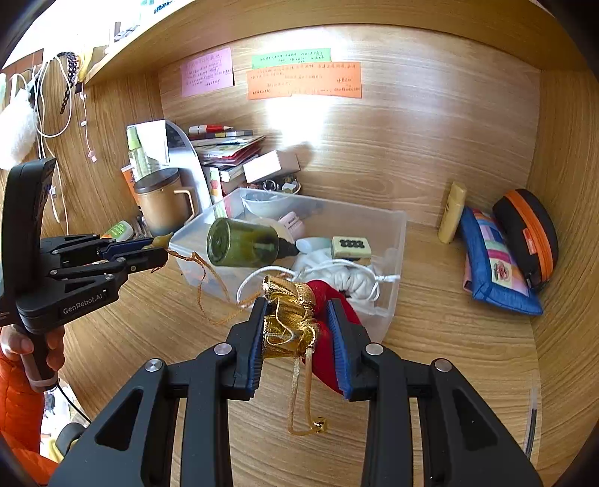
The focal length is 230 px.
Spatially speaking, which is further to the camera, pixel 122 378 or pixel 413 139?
pixel 413 139

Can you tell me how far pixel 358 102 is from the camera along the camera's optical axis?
305mm

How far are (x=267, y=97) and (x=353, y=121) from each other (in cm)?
16.1

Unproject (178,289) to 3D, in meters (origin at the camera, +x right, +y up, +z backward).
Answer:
(-0.162, -0.056, -0.287)

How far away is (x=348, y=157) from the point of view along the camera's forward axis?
0.369 m

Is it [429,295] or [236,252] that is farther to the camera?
[429,295]

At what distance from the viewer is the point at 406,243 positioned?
0.342 m

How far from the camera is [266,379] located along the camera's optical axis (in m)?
0.192

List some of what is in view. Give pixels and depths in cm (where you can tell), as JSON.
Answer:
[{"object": "red pouch", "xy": [322, 350], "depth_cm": 10.1}, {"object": "gold tassel cord", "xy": [308, 388]}, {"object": "mahjong tile", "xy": [352, 245], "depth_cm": 20.3}]

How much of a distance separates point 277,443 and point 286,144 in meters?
0.438

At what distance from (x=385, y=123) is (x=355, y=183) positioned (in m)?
0.123

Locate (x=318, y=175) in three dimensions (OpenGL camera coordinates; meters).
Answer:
(0.041, 0.136, -0.410)

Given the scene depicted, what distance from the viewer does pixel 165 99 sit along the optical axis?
412 millimetres

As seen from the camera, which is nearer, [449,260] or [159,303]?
[159,303]

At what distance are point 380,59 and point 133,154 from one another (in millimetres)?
454

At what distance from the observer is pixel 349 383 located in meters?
0.064

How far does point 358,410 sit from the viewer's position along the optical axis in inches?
6.33

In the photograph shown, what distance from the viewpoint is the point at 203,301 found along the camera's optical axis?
0.271m
